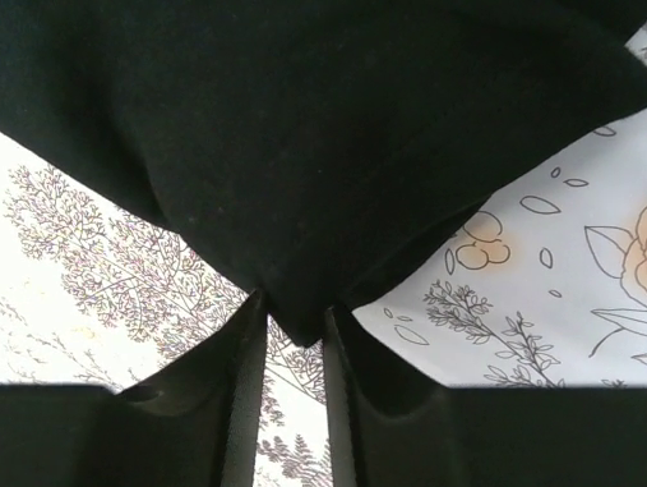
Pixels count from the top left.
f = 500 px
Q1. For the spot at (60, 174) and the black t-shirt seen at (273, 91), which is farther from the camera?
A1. the spot at (60, 174)

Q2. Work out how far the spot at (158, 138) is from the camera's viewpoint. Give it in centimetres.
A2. about 14.1 centimeters

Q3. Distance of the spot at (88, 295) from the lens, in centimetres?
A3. about 20.7 centimeters

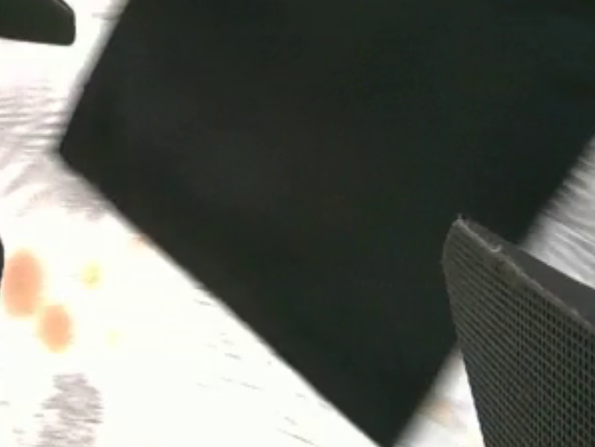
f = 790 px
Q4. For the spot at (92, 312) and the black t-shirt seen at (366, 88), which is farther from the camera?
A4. the spot at (92, 312)

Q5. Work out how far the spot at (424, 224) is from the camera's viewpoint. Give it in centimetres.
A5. about 33.4 centimeters

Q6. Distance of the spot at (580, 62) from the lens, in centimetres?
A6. about 30.8 centimeters

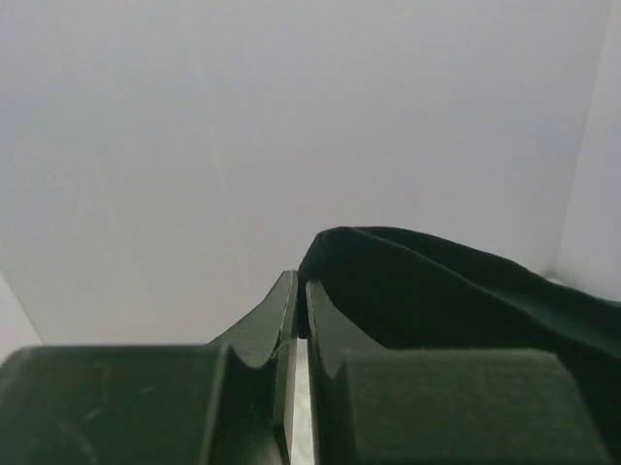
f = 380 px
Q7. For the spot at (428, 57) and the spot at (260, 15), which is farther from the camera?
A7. the spot at (428, 57)

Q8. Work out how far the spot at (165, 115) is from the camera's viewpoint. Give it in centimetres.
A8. about 59.4 centimeters

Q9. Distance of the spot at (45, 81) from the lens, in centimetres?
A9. about 52.8 centimeters

